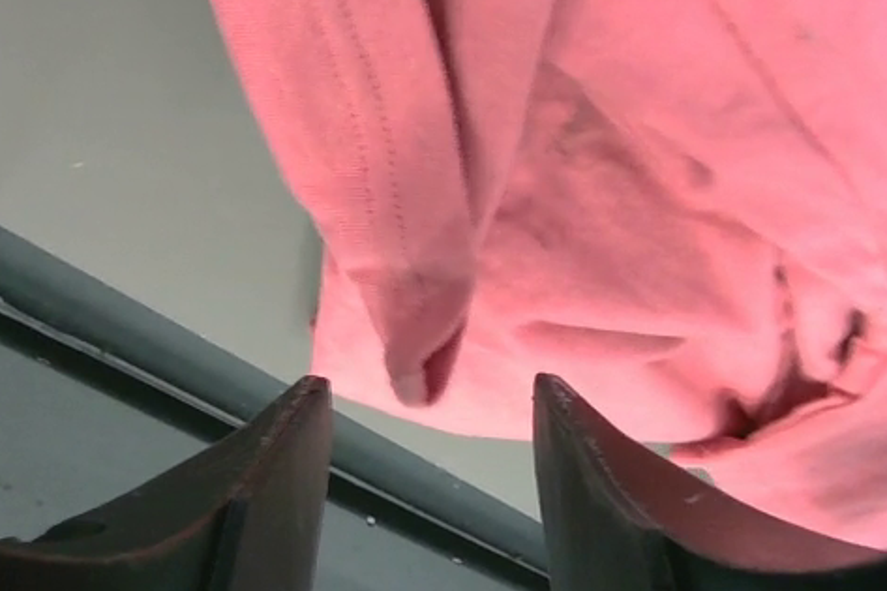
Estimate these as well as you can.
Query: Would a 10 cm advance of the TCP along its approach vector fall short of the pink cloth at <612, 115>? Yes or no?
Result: no
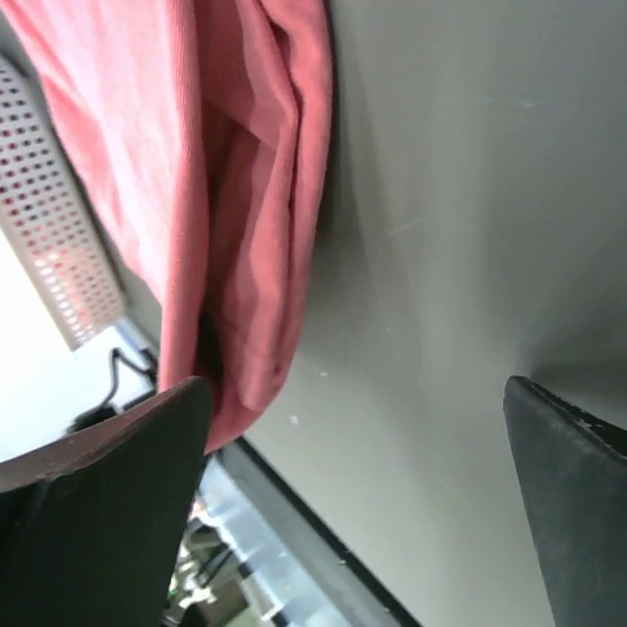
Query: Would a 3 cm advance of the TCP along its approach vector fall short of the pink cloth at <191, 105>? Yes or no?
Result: yes
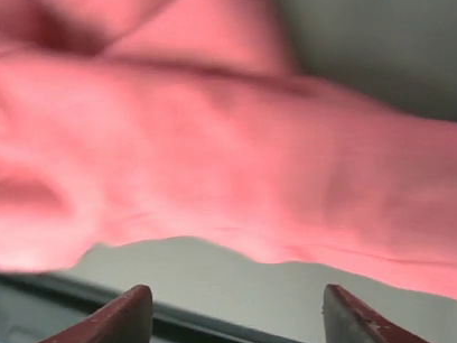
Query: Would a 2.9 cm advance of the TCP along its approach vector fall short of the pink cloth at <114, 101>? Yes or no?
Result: yes
